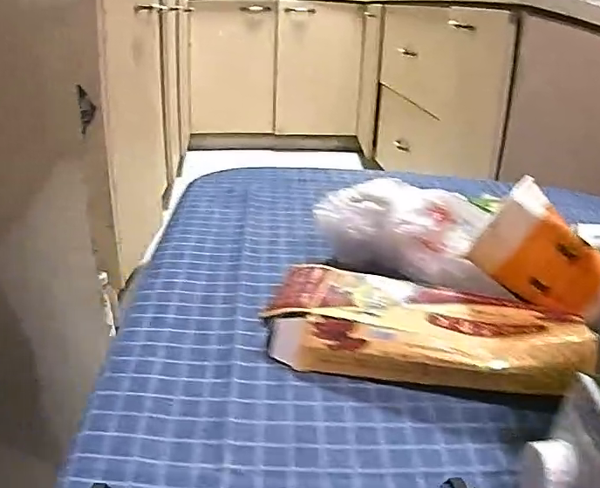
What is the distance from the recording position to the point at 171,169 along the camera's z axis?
74.11 inches

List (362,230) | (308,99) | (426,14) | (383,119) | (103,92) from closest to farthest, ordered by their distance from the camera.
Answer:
(362,230) → (103,92) → (426,14) → (383,119) → (308,99)

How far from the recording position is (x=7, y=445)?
419mm

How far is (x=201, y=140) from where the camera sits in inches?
100.12

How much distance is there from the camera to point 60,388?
1.867ft

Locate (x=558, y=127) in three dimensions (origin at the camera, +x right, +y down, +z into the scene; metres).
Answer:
(0.564, -0.277, 1.071)

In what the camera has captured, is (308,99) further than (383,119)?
Yes

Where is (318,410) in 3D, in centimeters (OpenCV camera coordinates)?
(0.9, 7.5, 23.4)

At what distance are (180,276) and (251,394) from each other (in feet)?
0.398

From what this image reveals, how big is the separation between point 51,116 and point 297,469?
0.486 meters

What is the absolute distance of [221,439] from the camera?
0.215 metres

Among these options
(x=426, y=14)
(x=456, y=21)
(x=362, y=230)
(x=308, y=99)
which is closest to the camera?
(x=362, y=230)

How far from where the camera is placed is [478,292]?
11.29 inches

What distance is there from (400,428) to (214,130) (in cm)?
245.7

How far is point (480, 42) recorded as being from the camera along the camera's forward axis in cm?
114.7

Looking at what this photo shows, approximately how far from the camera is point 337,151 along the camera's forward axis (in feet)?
8.423

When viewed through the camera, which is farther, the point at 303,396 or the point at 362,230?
the point at 362,230

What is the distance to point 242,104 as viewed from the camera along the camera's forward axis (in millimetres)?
2502

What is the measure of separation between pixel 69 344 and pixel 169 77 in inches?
54.90

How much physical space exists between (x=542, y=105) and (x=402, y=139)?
79.5cm

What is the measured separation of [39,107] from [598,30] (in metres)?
1.059

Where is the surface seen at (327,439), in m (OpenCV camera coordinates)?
(0.012, 0.083, 0.218)

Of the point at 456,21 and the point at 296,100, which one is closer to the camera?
the point at 456,21
